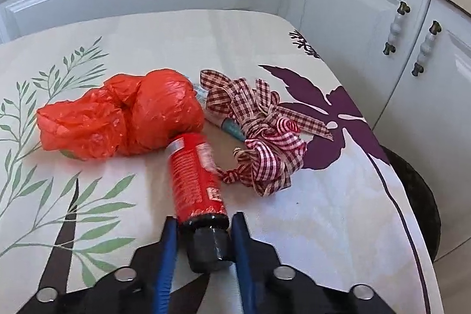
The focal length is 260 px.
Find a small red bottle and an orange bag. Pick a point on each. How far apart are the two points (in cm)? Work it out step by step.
Small red bottle: pixel (201, 212), depth: about 11.1 cm
Orange bag: pixel (132, 116), depth: about 13.7 cm
Offset in the image plane: about 5.9 cm
Depth offset = 13.7 - 11.1 = 2.6 cm
Total distance = sqrt(offset in the image plane^2 + depth offset^2) = sqrt(5.9^2 + 2.6^2) = 6.4 cm
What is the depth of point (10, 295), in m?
0.10
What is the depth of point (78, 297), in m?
0.07
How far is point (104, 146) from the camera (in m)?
0.14
